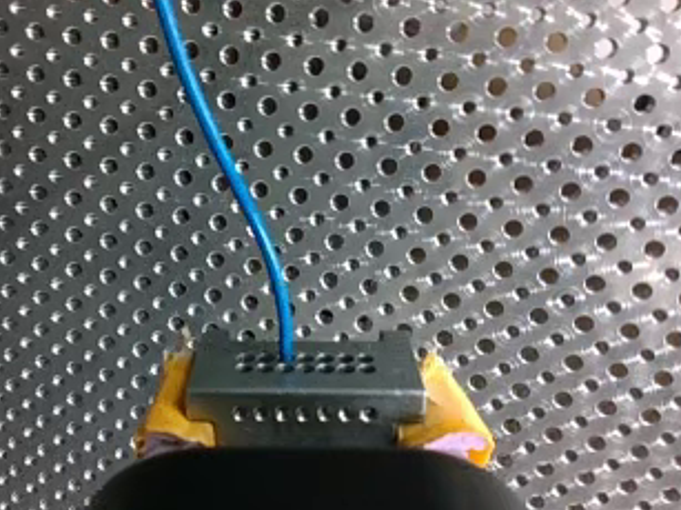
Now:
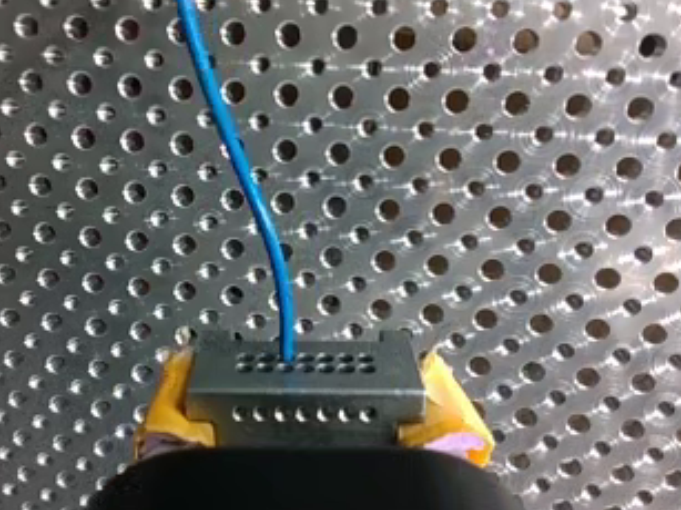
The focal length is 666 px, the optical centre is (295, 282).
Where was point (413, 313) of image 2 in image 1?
[438, 300]
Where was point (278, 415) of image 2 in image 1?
moved
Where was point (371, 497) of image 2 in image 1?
on the gripper
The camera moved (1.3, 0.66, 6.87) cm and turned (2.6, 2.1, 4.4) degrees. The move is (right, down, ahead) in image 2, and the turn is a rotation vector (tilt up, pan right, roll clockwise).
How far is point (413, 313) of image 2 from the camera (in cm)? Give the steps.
In image 1: (438, 300)
Lens distortion: small
Corrected for the turn = (438, 300) rotated by (-2.6, -2.1, -4.4) degrees = (415, 320)
Shift in y = 320 − 313 = 7 px, too small to triangulate
Depth ≈ 26.2 cm
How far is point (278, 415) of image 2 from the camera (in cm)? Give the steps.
In image 1: it moved, so can't triangulate
Depth ≈ 11.8 cm
